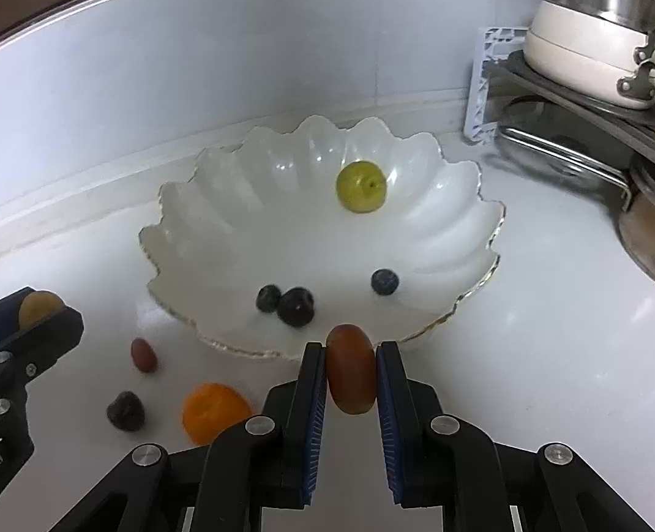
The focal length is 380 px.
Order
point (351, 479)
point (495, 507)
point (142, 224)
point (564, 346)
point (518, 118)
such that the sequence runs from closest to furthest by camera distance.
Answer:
point (495, 507), point (351, 479), point (564, 346), point (142, 224), point (518, 118)

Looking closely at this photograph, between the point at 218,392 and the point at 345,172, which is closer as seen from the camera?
the point at 218,392

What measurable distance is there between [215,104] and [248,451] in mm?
403

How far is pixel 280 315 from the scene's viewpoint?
272 mm

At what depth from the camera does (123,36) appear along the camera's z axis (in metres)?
0.29

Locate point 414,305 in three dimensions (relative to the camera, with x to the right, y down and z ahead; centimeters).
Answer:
(6.4, 2.9, 27.3)

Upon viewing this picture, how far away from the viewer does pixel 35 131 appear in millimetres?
317

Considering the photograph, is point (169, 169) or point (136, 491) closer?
point (136, 491)

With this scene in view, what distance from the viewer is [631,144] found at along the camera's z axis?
0.803 feet

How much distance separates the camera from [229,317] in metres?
0.28

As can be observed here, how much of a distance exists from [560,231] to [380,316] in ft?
0.75

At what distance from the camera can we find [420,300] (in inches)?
10.82

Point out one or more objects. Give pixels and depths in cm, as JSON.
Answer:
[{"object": "small red fruit", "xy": [142, 355], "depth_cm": 25.8}, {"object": "green fruit", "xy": [361, 187], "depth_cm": 33.9}, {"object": "dark plum", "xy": [125, 409], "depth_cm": 21.9}, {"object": "oblong reddish-brown fruit", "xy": [351, 370], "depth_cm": 11.3}, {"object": "bowl", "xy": [247, 172], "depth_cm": 36.9}]

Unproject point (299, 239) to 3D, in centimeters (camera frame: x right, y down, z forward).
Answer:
(-2.6, -2.5, 34.6)

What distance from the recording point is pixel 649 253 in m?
0.28

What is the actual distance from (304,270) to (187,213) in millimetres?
117

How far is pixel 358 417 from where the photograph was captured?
23.4cm

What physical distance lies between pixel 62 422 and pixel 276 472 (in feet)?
0.89
